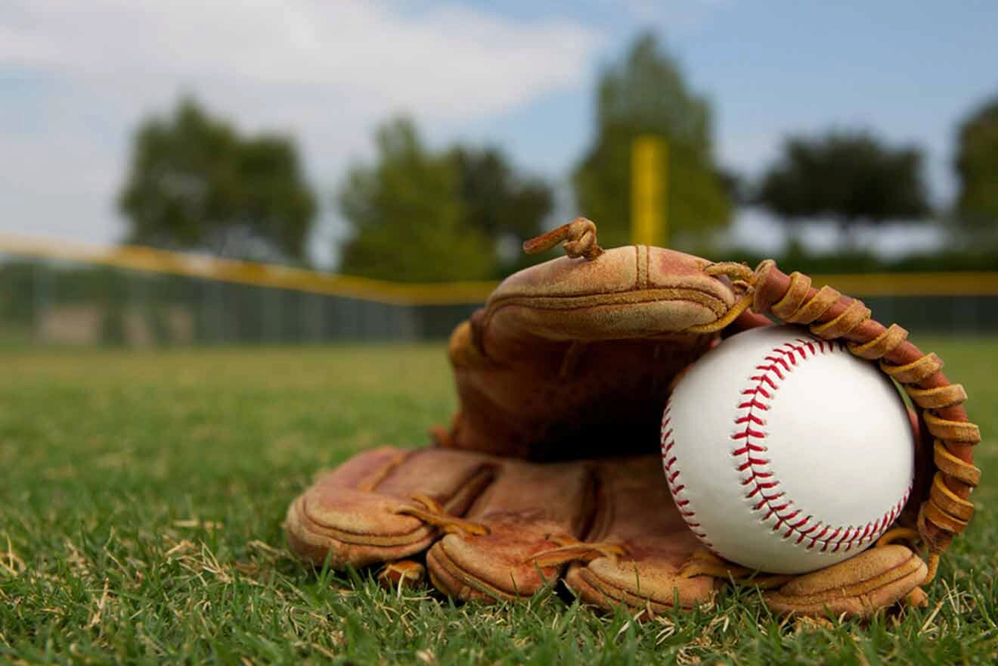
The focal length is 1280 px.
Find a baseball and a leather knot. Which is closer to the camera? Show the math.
Baseball: pixel (788, 450), depth ≈ 35.2 cm
Leather knot: pixel (441, 518), depth ≈ 39.3 cm
Depths: 35.2 < 39.3
Closer to the camera: baseball
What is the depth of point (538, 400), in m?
0.451
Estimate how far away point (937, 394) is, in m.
0.365
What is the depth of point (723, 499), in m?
0.356
